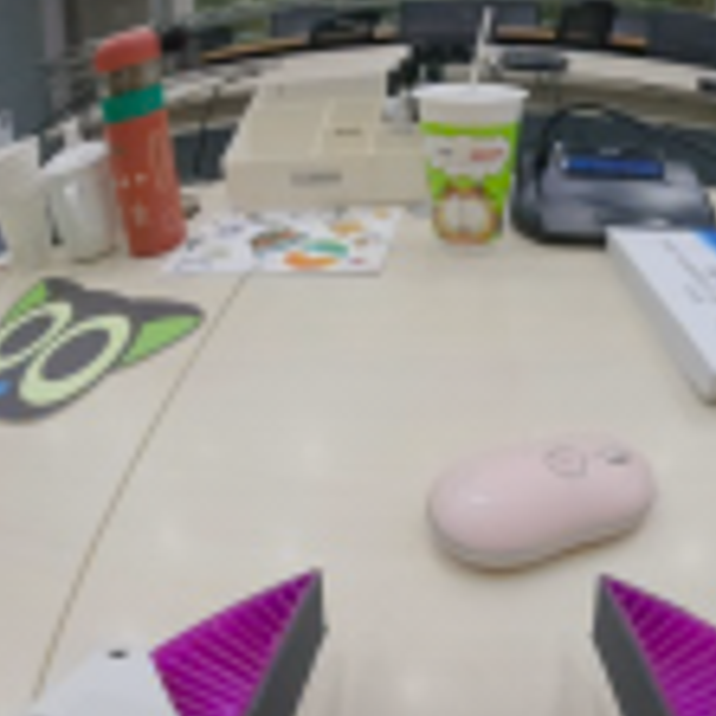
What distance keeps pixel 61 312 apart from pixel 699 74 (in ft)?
6.784

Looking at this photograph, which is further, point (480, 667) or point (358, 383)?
point (358, 383)

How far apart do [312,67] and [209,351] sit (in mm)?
1624

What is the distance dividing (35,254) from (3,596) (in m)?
0.440

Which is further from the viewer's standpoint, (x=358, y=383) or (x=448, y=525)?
(x=358, y=383)

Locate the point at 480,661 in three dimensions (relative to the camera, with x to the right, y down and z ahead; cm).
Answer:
(4.3, 11.6, 19.1)

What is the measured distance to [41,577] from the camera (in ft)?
0.782

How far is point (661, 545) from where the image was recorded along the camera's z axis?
0.219 meters

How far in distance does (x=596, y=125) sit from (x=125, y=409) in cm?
178.2

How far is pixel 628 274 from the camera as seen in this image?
39.7cm

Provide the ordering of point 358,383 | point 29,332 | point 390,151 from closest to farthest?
point 358,383 < point 29,332 < point 390,151

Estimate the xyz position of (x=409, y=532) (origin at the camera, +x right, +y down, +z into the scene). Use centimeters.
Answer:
(2.2, 7.8, 24.7)

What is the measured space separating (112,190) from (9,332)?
7.12 inches

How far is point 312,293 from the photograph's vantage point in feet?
1.416

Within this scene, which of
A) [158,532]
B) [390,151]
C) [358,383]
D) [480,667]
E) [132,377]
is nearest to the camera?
[480,667]

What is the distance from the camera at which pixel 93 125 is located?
5.400ft

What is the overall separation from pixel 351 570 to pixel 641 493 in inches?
5.24

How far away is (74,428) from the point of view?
0.330 m

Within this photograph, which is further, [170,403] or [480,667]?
[170,403]

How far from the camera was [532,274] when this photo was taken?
42.9 centimetres

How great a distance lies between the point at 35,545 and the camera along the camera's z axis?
0.837 feet

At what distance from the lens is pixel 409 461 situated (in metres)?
0.282

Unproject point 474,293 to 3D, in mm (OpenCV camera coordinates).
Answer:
(85, -48, 410)
